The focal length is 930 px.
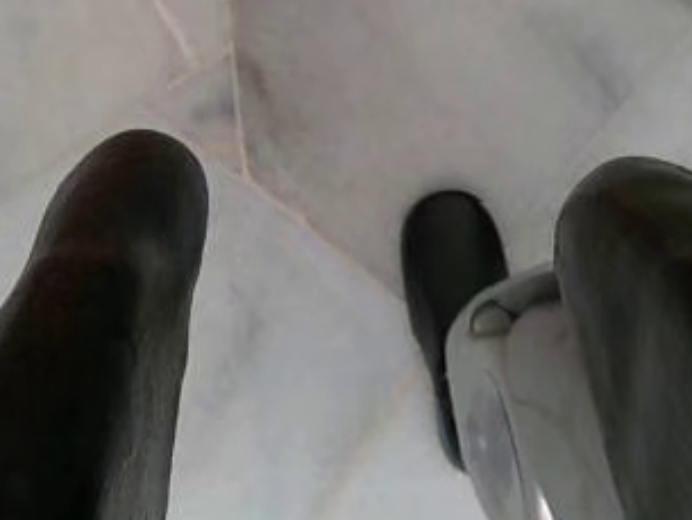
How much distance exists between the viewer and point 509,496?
32.0cm

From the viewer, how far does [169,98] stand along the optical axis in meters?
0.652

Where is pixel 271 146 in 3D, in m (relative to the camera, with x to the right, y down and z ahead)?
(-0.054, -0.081, 0.653)

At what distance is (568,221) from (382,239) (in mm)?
553

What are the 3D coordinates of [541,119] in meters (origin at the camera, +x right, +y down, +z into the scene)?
(0.135, -0.098, 0.645)

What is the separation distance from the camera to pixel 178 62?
649 mm

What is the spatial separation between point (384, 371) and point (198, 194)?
57.2 centimetres

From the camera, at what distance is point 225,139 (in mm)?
654

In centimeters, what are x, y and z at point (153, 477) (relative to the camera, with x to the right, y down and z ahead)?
(-1.7, 1.9, 8.3)

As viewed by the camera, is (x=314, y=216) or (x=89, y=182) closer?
(x=89, y=182)

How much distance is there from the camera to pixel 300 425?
67.5 centimetres

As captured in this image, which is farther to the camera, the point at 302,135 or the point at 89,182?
the point at 302,135

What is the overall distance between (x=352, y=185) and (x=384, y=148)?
0.034 meters

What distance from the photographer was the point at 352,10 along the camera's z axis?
0.640m

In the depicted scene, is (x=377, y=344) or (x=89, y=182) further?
(x=377, y=344)

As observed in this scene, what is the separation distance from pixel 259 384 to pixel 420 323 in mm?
124

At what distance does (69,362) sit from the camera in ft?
0.216

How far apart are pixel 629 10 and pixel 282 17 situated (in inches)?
9.52

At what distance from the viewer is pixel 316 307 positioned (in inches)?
26.18

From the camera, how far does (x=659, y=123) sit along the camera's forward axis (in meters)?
0.643

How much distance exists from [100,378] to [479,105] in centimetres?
60.1
